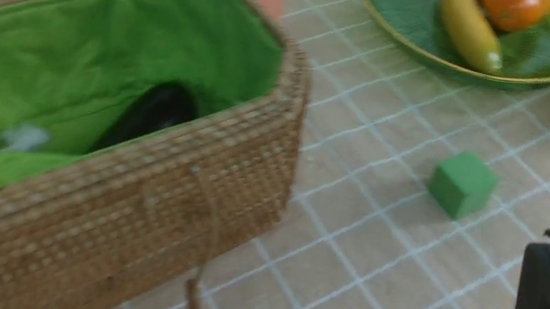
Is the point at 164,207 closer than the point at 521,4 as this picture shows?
Yes

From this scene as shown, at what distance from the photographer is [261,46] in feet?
1.38

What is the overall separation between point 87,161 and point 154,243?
7.5cm

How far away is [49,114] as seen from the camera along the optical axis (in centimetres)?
45.8

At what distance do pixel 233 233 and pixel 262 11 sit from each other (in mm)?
149

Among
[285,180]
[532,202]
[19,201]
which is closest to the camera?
[19,201]

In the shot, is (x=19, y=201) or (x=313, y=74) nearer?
(x=19, y=201)

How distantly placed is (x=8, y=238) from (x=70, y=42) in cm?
17.6

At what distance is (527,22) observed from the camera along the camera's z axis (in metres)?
0.60

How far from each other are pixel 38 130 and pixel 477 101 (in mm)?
386

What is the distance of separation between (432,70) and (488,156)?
106 mm

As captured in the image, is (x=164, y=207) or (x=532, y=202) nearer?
(x=164, y=207)

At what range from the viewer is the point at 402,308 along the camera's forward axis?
432 millimetres

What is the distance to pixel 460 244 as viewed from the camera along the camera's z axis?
0.47 metres

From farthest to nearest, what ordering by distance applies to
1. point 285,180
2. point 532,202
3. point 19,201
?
1. point 532,202
2. point 285,180
3. point 19,201

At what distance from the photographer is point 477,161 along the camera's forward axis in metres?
0.49

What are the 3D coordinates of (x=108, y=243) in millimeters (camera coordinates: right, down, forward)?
(-90, 48, 353)

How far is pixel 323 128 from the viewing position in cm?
54.4

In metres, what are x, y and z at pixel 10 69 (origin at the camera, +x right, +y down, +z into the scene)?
(-0.175, -0.057, 0.431)

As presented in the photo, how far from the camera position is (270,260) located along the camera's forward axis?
0.45m

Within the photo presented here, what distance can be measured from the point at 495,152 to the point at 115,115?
0.32 m

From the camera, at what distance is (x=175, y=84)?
48.3 centimetres

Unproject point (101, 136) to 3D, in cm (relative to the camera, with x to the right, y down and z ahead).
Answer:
(-12.2, -1.3, 45.5)
